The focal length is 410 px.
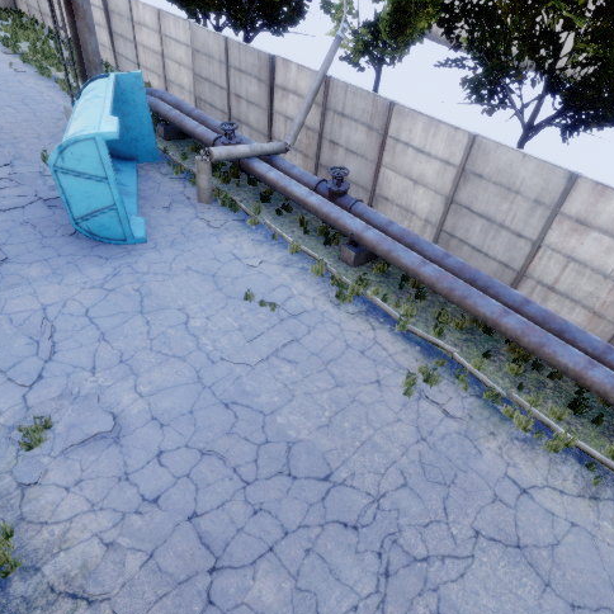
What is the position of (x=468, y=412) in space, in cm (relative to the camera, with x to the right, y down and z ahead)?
(343, 225, 817)

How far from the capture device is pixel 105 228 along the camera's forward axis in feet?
37.1

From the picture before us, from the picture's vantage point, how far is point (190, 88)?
2105 centimetres

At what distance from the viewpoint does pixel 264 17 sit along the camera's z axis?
19.8 meters

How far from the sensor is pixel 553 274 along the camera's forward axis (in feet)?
35.0

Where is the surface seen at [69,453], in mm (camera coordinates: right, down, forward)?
(-3802, 2381, 6619)

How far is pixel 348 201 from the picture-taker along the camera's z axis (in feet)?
42.2

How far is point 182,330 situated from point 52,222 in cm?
580

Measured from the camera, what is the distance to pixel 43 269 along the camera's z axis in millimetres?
10355

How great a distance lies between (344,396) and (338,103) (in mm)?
10759

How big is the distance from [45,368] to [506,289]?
1018 centimetres

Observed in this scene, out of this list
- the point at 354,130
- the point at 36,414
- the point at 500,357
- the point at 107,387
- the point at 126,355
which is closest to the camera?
the point at 36,414

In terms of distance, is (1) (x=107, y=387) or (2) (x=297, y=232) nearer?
(1) (x=107, y=387)

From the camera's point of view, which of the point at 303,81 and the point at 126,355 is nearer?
the point at 126,355

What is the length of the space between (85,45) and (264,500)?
57.8ft

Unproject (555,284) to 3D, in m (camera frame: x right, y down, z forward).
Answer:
(6.77, -0.59, 10.70)

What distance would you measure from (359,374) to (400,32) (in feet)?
50.9

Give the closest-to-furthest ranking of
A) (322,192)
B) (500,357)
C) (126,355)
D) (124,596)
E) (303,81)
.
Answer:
(124,596) → (126,355) → (500,357) → (322,192) → (303,81)

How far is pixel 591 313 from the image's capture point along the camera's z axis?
10190mm

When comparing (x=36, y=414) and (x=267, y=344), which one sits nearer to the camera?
(x=36, y=414)

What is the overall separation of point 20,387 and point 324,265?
7205mm

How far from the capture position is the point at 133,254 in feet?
37.2

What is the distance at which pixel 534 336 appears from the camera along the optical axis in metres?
8.55
